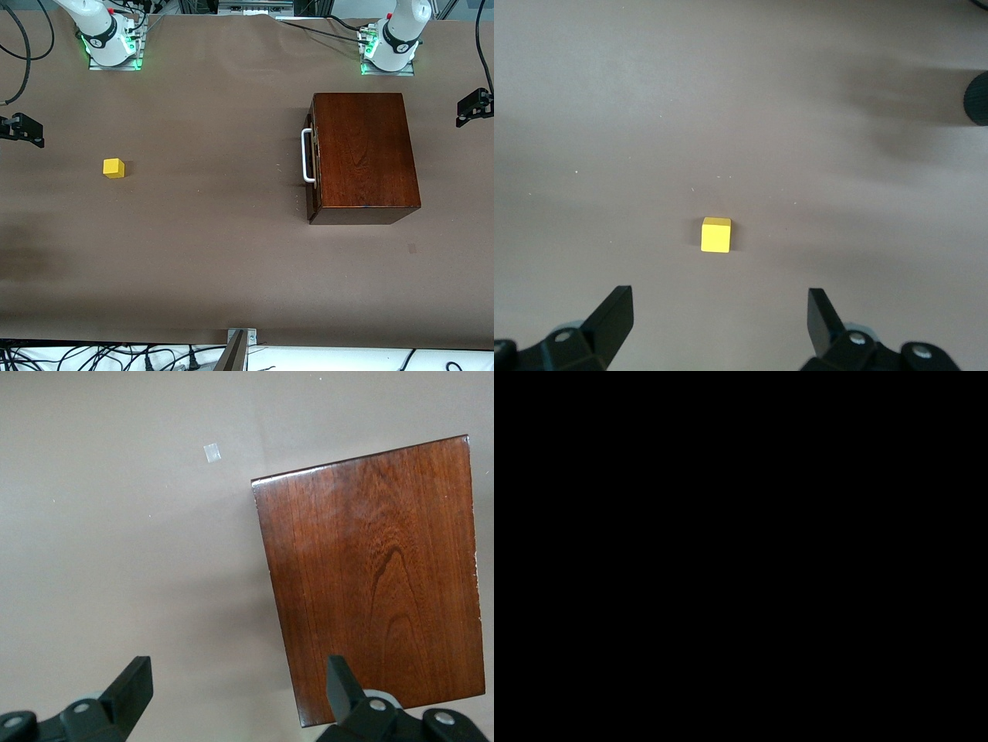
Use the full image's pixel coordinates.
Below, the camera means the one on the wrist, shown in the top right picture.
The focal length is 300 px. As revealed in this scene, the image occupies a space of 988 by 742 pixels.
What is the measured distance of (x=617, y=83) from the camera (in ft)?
1.711

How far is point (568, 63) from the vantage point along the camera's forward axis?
516 mm

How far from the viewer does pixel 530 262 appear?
591 mm

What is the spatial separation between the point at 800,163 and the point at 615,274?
42.4cm

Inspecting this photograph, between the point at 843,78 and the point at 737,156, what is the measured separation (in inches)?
8.98

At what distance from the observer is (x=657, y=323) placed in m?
0.615

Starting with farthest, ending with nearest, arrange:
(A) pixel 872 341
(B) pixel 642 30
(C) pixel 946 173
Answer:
(C) pixel 946 173, (B) pixel 642 30, (A) pixel 872 341

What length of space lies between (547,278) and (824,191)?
0.577 meters

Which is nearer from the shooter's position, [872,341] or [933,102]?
[872,341]

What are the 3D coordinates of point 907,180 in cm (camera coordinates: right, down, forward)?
(30.5, -1.2, 54.7)

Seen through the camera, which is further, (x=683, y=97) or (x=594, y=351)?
(x=683, y=97)

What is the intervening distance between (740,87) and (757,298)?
40.5 centimetres

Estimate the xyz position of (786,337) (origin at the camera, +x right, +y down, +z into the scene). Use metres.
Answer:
(0.091, 0.312, 0.617)

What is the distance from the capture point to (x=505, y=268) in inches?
23.40

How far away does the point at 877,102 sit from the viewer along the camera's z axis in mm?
521

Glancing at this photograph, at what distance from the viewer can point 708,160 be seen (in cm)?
54.7

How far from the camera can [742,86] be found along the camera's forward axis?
520mm
